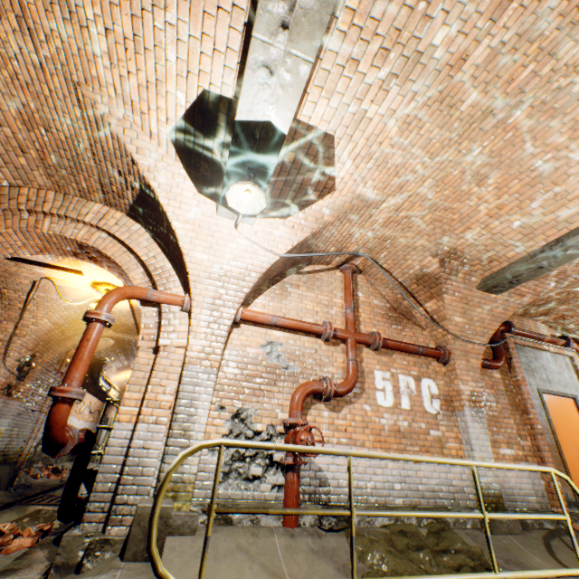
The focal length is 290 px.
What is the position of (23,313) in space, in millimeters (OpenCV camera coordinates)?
(-7046, 634, 7656)

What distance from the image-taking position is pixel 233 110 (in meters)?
3.13

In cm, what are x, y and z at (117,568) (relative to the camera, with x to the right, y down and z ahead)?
(-154, 249, 258)

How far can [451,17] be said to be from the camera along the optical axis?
8.32 feet

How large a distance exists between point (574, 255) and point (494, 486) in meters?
4.00

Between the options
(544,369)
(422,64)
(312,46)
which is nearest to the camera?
(312,46)

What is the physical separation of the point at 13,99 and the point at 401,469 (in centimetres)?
739

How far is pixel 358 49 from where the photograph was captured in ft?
8.71

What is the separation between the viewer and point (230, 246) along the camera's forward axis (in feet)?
14.8

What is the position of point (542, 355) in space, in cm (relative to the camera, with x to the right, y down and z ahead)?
(611, 159, 700)

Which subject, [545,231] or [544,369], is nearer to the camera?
[545,231]

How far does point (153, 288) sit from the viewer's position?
4621 mm

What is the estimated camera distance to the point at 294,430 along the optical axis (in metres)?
3.95

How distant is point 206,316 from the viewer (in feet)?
14.4

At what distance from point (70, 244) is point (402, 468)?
6504mm

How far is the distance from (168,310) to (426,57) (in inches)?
172

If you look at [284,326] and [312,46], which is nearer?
[312,46]

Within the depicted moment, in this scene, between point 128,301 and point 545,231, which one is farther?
point 128,301

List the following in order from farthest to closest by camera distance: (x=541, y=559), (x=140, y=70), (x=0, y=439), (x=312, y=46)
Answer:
(x=0, y=439) > (x=541, y=559) > (x=140, y=70) > (x=312, y=46)

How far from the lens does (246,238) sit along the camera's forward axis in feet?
14.8

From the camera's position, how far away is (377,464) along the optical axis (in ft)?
14.9

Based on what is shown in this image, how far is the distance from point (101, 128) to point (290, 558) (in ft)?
18.4

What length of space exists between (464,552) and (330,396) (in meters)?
2.33
